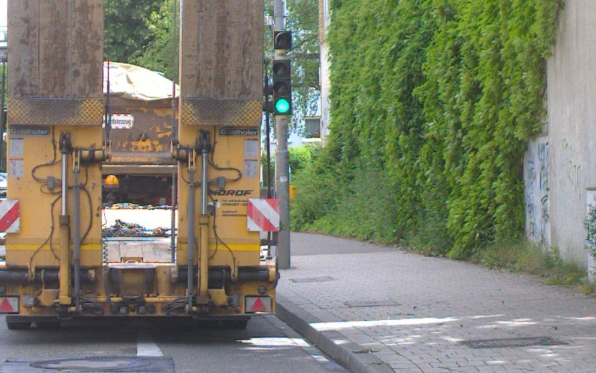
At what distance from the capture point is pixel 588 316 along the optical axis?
1916 centimetres

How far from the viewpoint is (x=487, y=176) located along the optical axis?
28879 mm

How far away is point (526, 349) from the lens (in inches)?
633

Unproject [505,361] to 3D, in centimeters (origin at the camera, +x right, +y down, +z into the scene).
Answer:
(154, 129, 1532)

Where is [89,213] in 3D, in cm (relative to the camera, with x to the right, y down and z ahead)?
(-177, 23, 1735)

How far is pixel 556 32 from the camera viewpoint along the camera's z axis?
24.5 m

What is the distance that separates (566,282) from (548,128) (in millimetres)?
3186

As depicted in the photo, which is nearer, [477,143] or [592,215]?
[592,215]

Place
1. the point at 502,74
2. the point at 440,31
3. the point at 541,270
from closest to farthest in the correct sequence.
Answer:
1. the point at 541,270
2. the point at 502,74
3. the point at 440,31

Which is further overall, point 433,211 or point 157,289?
point 433,211

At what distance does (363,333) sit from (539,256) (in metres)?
8.43

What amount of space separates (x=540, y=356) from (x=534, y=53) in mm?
11056

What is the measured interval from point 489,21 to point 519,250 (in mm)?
3343

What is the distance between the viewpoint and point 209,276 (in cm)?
1747

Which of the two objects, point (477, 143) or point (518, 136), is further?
point (477, 143)

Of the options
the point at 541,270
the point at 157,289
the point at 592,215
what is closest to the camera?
the point at 157,289

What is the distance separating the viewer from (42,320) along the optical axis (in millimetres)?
17494

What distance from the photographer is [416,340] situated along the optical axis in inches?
680

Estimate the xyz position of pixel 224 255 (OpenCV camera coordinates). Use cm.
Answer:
(-62, 57, 1717)

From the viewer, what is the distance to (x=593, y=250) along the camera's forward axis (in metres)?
24.0

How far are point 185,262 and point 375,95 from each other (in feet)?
82.5

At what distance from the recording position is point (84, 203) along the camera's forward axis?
1729 cm

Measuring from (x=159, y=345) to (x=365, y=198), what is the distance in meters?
23.0
